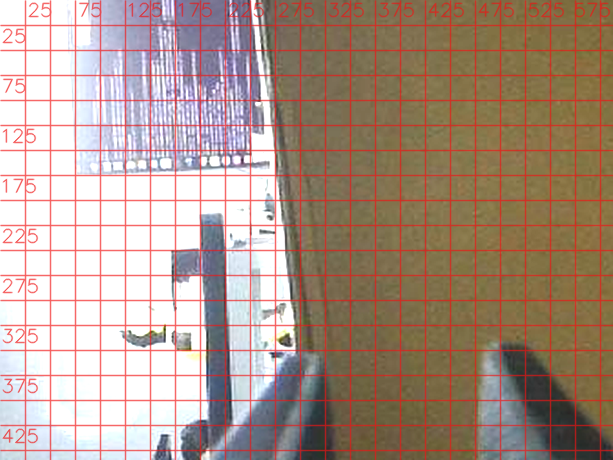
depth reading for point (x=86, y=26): 466 centimeters
